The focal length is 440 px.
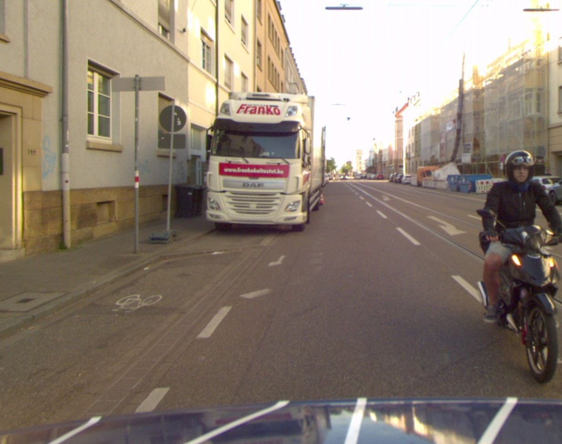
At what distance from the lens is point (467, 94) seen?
131 ft

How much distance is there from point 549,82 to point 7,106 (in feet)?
100

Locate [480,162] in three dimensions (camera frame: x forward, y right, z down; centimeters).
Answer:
(3718, 1830, -534)

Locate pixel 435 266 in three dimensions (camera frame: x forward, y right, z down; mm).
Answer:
(7539, 2764, 783)

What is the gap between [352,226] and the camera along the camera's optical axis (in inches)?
536

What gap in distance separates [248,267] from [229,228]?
3.16 metres

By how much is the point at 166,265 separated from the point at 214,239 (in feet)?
10.7

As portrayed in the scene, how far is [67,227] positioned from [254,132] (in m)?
4.37

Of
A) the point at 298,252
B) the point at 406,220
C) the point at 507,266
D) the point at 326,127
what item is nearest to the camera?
the point at 507,266

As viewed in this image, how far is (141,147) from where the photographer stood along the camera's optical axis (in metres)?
12.8

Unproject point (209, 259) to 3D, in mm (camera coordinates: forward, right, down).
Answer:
(9099, -1246, 678)

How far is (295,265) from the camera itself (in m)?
8.41

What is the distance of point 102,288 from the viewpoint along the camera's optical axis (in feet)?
22.8

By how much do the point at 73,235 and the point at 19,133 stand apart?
239 centimetres

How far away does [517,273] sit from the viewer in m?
3.39

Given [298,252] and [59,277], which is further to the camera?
[298,252]

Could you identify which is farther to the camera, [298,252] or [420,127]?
[420,127]

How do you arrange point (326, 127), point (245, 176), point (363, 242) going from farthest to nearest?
1. point (326, 127)
2. point (245, 176)
3. point (363, 242)

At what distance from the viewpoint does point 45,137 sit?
8.93m

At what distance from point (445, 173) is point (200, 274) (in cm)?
3850

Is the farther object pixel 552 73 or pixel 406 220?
pixel 552 73

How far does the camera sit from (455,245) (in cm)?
943

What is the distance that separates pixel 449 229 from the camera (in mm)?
11968
